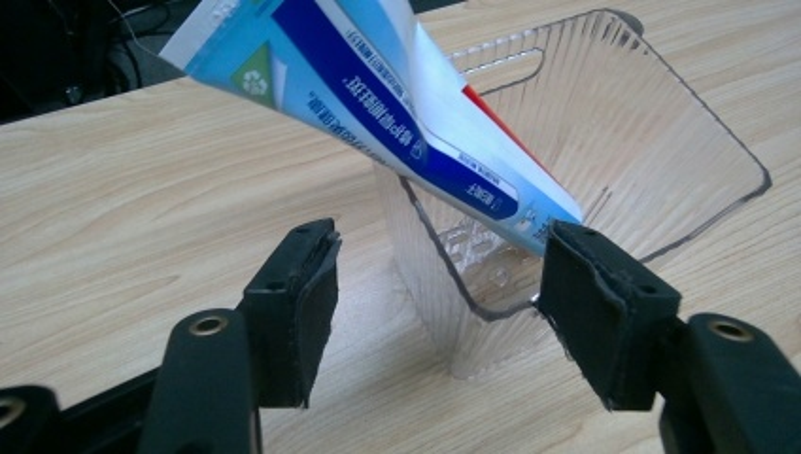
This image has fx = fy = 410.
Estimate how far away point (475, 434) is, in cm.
18.9
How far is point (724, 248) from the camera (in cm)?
23.5
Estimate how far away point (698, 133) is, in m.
0.146
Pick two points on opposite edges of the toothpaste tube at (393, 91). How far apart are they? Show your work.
Physical span ≈ 3.9 cm
Endpoints: (363, 152), (424, 32)
Span in pixels = √((424 - 363)² + (152 - 32)²) = 135 px
